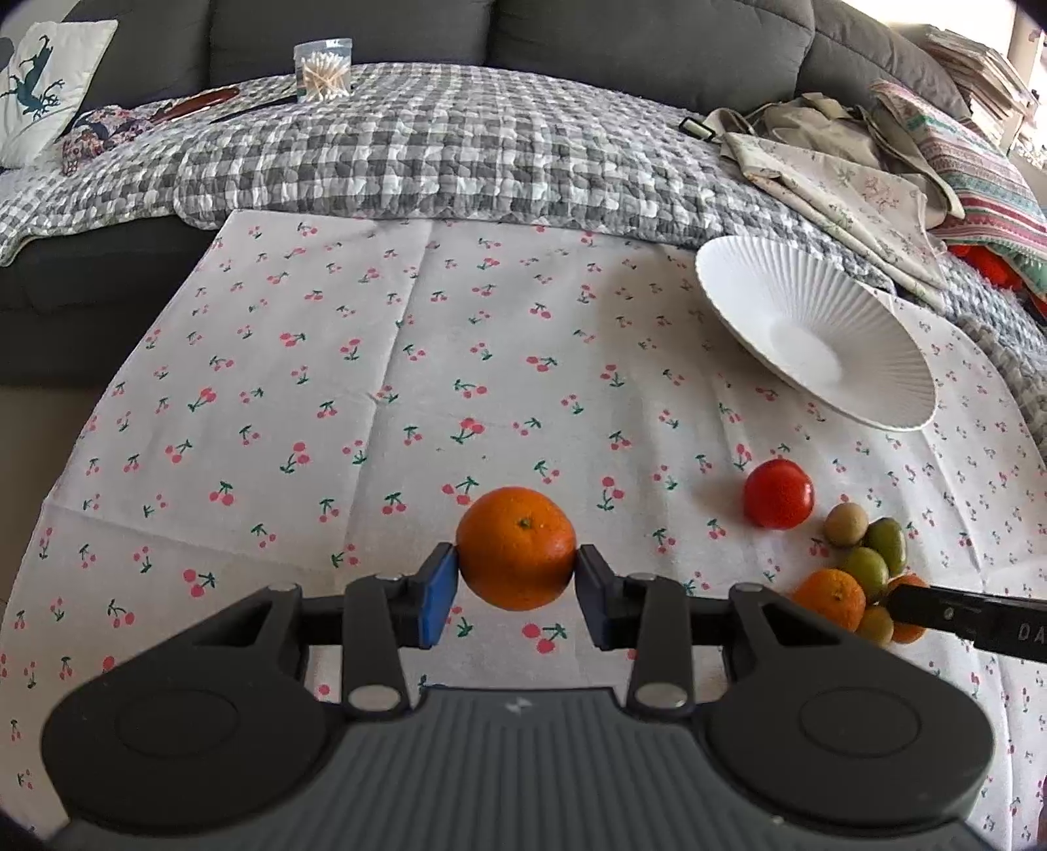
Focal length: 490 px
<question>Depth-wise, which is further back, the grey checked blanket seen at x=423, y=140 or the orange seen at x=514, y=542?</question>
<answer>The grey checked blanket</answer>
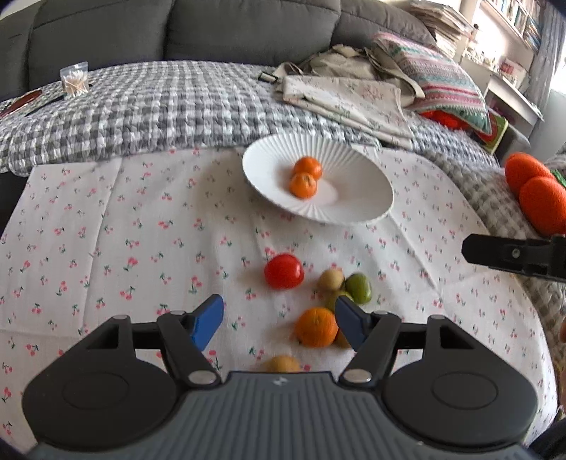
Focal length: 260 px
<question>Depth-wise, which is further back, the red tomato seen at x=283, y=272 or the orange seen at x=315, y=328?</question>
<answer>The red tomato</answer>
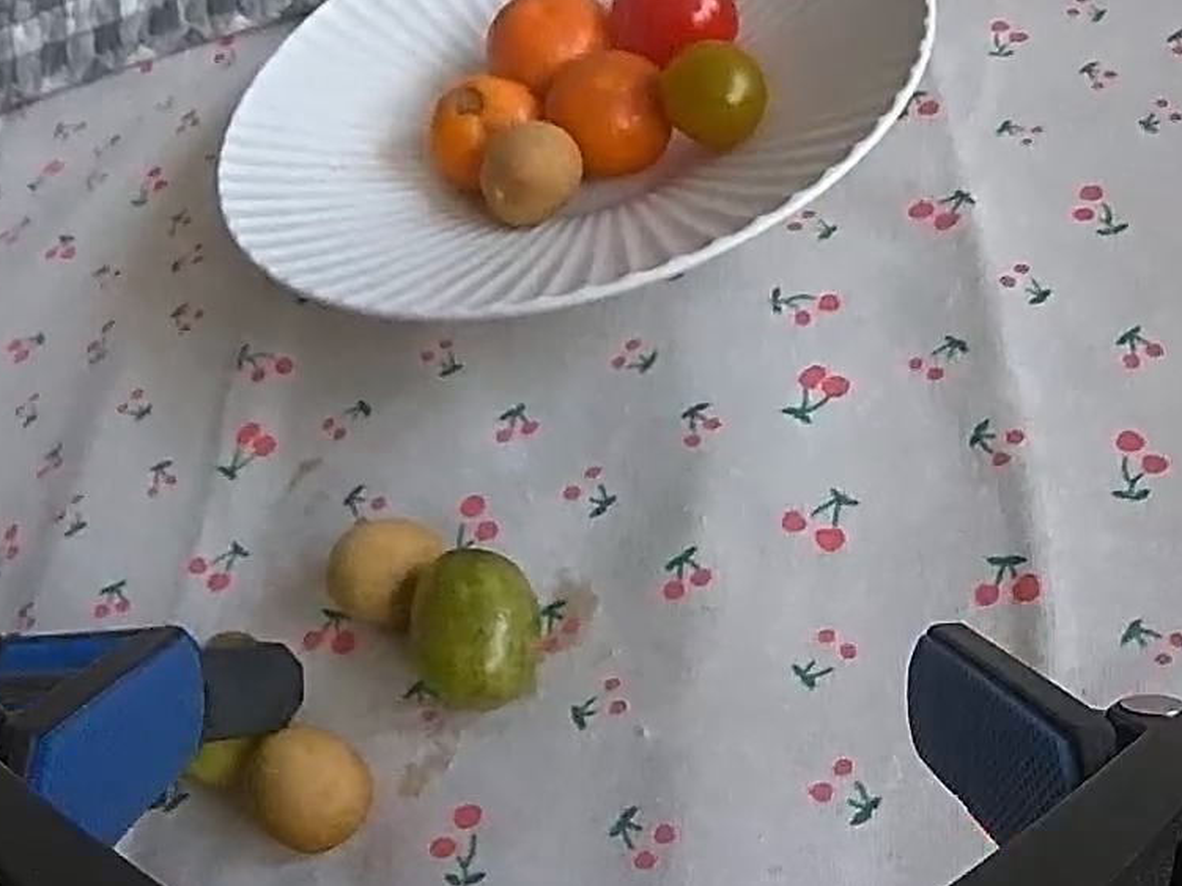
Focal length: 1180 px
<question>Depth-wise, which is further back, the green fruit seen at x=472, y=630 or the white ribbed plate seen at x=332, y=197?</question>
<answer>The white ribbed plate</answer>
